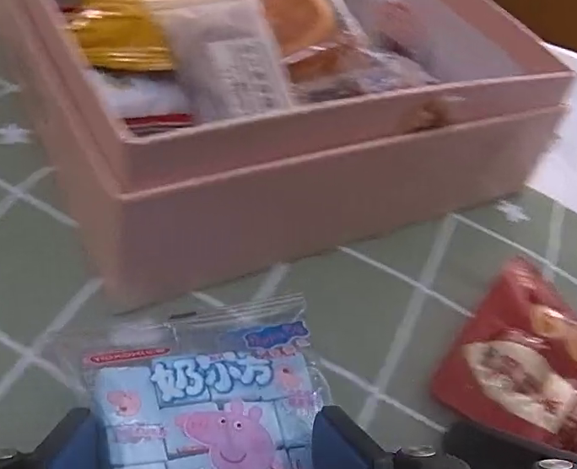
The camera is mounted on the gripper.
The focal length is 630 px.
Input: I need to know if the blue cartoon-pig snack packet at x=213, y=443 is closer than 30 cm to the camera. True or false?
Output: true
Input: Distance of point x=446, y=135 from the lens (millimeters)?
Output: ~217 mm
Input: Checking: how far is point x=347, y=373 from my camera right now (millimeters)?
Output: ~199 mm
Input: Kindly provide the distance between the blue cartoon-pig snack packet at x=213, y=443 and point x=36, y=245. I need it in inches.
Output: ~4.1 in
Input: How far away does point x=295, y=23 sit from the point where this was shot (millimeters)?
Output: ~261 mm
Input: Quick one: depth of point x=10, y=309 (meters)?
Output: ~0.186 m
